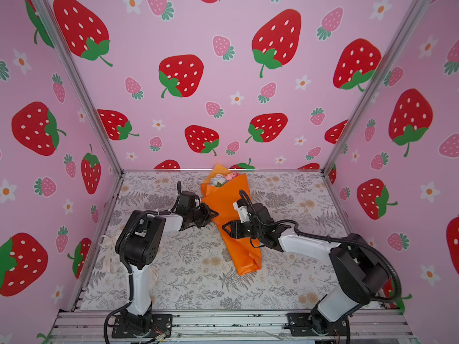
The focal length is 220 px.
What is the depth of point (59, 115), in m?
0.763
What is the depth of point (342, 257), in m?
0.466
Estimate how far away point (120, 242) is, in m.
0.552
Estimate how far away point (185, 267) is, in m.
0.891
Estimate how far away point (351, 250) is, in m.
0.521
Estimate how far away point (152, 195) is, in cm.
113.5
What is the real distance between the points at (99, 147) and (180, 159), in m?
0.417
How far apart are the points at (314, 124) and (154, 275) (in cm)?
100.5
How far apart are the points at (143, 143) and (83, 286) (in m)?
0.706
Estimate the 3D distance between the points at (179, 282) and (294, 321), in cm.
43.9
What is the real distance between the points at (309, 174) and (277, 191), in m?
0.247
